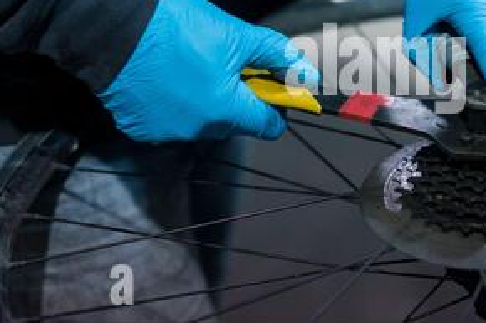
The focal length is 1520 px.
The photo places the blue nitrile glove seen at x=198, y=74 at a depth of 91.3 centimetres.
